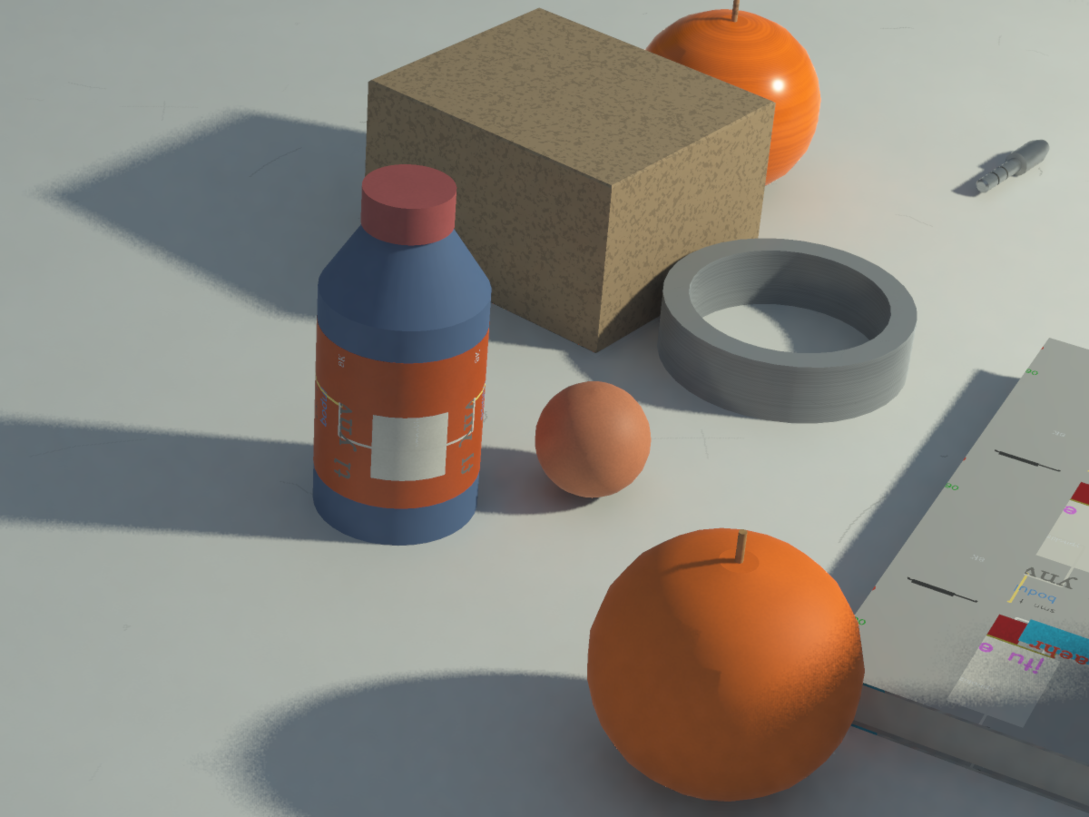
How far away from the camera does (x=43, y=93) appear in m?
1.107

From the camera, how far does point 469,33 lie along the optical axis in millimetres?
1191

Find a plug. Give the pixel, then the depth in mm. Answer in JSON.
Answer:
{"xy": [1015, 164], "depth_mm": 1097}

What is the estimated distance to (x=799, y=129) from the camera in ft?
3.412

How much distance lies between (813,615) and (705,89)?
0.332 meters

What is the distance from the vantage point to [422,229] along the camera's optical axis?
2.609 ft

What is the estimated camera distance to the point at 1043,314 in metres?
1.004

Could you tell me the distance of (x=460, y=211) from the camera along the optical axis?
0.972 meters

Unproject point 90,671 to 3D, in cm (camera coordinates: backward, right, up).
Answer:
(-77.8, -13.9, -8.0)

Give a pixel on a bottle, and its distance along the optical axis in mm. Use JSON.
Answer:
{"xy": [400, 367], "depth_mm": 806}

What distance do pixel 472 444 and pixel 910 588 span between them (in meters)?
0.151

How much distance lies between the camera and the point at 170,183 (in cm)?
104.6

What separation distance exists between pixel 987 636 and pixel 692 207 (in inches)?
9.55

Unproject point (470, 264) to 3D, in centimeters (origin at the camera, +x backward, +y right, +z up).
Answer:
(-81.5, -2.4, 4.6)

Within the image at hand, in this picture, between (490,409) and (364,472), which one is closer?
(364,472)

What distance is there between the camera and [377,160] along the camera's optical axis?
99.2cm

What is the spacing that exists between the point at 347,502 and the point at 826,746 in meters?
0.198

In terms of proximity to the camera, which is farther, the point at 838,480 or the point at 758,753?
the point at 838,480

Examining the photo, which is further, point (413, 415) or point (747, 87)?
point (747, 87)
